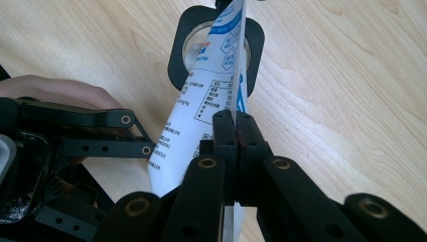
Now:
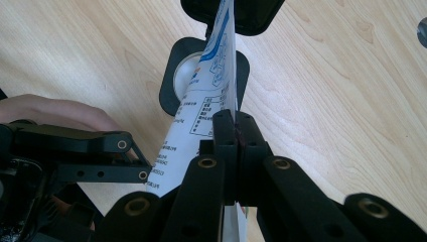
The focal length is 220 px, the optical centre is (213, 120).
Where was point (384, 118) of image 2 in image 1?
[413, 95]
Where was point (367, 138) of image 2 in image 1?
[393, 118]
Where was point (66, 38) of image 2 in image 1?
[72, 21]
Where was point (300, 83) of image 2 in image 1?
[318, 59]
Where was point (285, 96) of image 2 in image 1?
[302, 74]
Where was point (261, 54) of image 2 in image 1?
[274, 31]
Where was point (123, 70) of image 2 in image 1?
[130, 51]
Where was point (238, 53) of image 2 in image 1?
[251, 21]
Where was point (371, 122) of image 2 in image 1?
[398, 100]
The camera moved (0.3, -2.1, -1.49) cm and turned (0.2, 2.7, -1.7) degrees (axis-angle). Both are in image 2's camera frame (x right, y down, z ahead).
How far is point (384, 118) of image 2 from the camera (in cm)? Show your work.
Match in image 1: (413, 95)
Lens distortion: small
Without the rotation = (413, 95) rotated by (-0.2, -2.7, 1.7) degrees = (395, 102)
Shift in y = 102 - 118 = -16 px
Pixels from centre = 102 - 120 = -18 px
Depth = (focal length · move down - pixels from centre · move ahead) / shift = (220 · (-2.1) - (-18) · (-1.49)) / (-16) = (-462 - 26.82) / (-16) = -488.82 / (-16) = 30.6 cm
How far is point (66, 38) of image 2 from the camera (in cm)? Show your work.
Match in image 1: (72, 21)
Lens distortion: small
Without the rotation = (72, 21) rotated by (-0.2, -2.7, 1.7) degrees = (60, 14)
Shift in y = 14 - 38 = -24 px
Pixels from centre = 14 - 120 = -106 px
Depth = (focal length · move down - pixels from centre · move ahead) / shift = (220 · (-2.1) - (-106) · (-1.49)) / (-24) = (-462 - 157.94) / (-24) = -619.94 / (-24) = 25.8 cm
